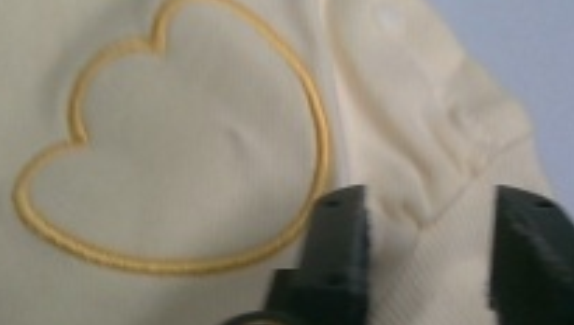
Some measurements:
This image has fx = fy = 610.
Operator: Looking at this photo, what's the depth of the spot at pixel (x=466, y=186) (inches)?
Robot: 5.1 inches
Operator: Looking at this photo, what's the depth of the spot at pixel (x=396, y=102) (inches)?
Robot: 5.3 inches
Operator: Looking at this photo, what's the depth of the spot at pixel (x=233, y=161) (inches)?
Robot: 4.9 inches
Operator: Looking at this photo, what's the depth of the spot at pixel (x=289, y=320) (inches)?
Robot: 2.8 inches
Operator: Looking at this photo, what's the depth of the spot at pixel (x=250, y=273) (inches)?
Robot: 4.5 inches
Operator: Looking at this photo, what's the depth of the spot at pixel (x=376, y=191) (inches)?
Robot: 4.9 inches
